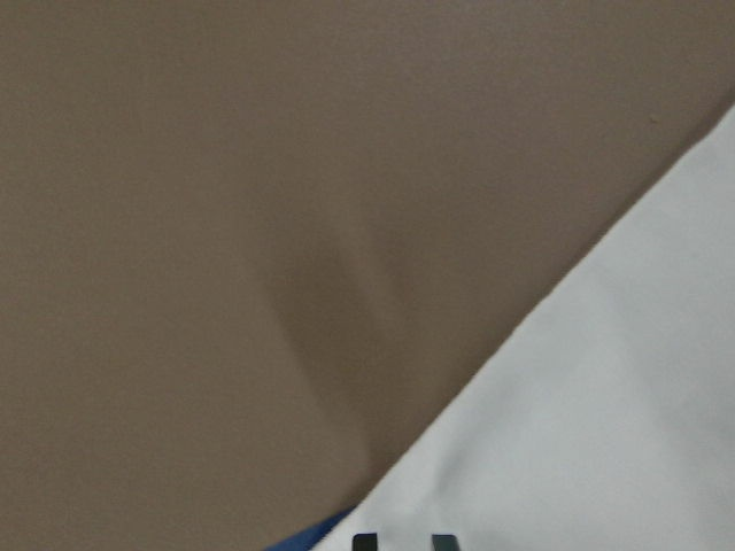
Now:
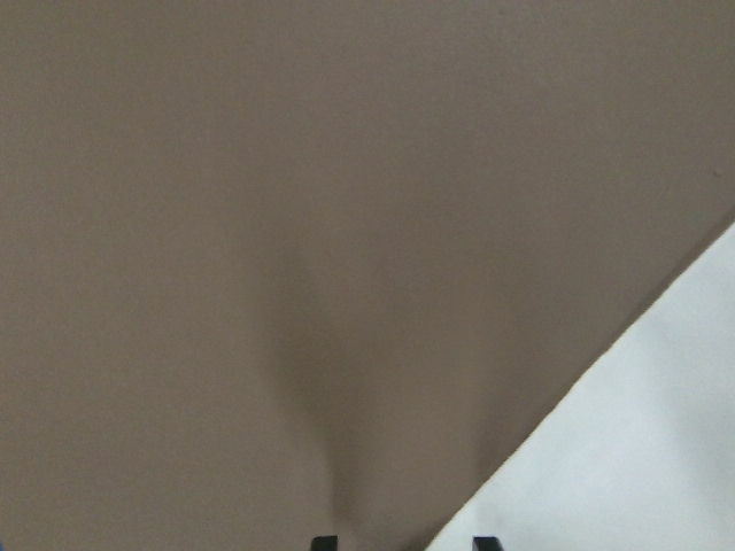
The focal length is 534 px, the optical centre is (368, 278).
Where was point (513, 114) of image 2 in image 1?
[448, 62]
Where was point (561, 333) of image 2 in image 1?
[499, 278]
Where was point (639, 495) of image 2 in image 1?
[582, 439]
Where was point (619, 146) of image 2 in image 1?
[555, 93]
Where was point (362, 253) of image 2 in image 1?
[297, 199]
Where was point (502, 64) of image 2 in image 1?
[435, 14]
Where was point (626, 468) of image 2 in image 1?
[568, 412]
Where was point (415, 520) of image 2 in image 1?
[355, 466]
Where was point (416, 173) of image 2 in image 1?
[350, 121]
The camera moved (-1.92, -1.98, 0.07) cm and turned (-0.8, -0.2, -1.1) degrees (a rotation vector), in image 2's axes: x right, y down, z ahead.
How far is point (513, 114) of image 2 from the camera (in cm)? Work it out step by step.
Same point in image 1: (448, 62)
Lens distortion: small
With the camera's turn undone = (448, 62) rotated by (0.8, 0.2, 1.1) degrees = (455, 55)
Parallax in y = 55 − 114 = -59 px
Pixels from centre = 55 − 278 = -223 px
Depth = (focal length × move down − pixels from centre × move ahead) / parallax = (534 × (-1.98) − (-223) × 0.07) / (-59) = (-1057.32 − (-15.61)) / (-59) = -1041.71 / (-59) = 17.7 cm
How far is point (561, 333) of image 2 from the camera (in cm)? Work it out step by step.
Same point in image 1: (499, 278)
Lens distortion: small
With the camera's turn undone = (499, 278) rotated by (0.8, 0.2, 1.1) degrees = (501, 273)
Parallax in x = 501 − 561 = -60 px
Pixels from centre = 501 − 368 = 133 px
Depth = (focal length × move right − pixels from centre × move ahead) / parallax = (534 × (-1.92) − 133 × 0.07) / (-60) = (-1025.28 − 9.31) / (-60) = -1034.59 / (-60) = 17.2 cm
